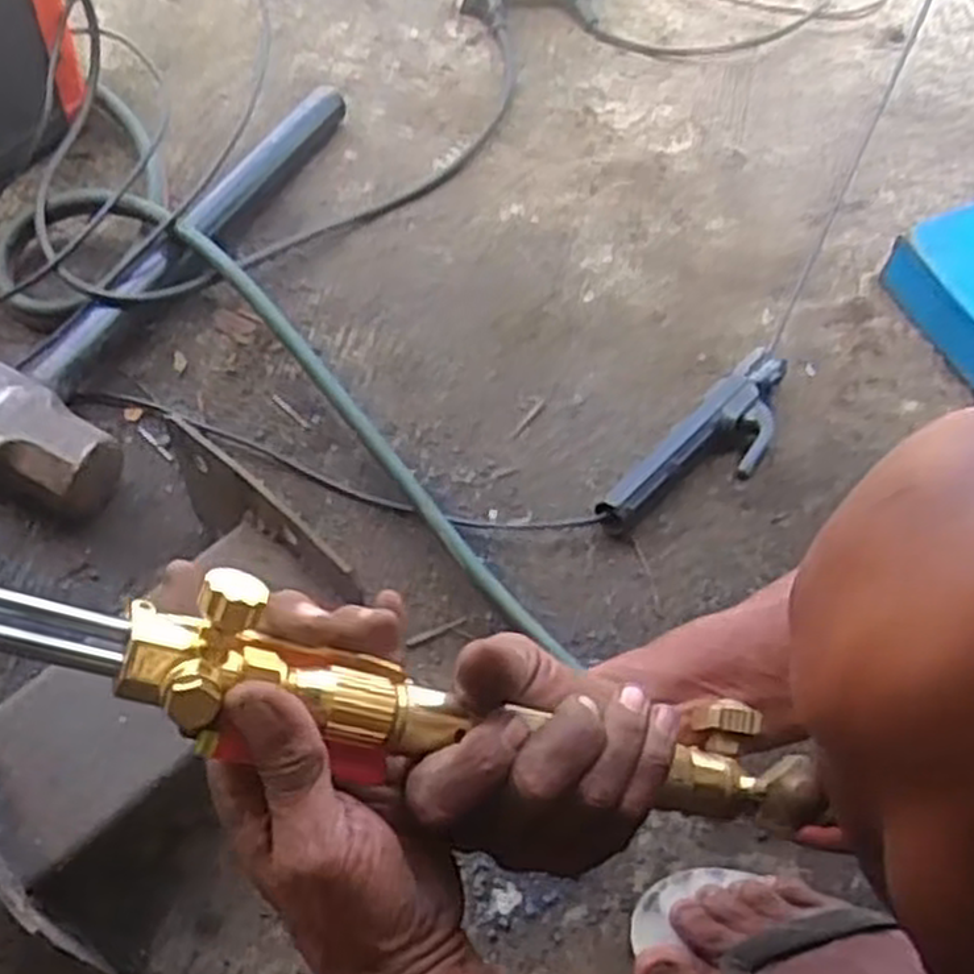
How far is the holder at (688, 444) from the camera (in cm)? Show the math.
Edges: (612, 533), (785, 362)
True size: about 17.1 cm
Apparent size = sqrt((785 - 612)^2 + (533 - 362)^2) = 243 px
Focal length: about 1020 px
Distance = focal length * true size / apparent size = 1020 * 17.1 / 243 = 71.8 cm
